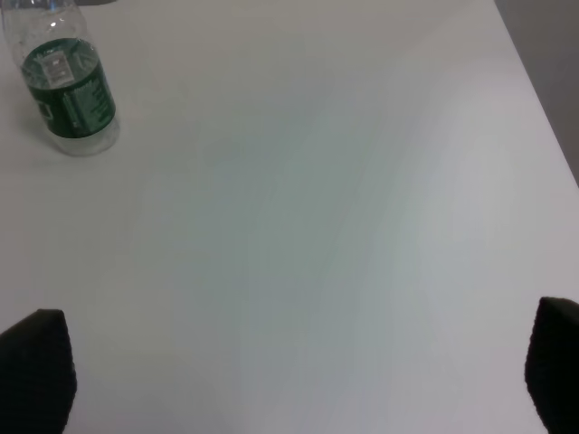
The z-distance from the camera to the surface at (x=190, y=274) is 38.6 cm.
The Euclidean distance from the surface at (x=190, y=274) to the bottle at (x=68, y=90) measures 15.2 cm.
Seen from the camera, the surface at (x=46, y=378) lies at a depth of 10.7 cm.
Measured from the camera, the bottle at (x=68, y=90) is 38.2 cm away.
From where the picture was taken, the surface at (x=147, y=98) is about 49.8 cm away.
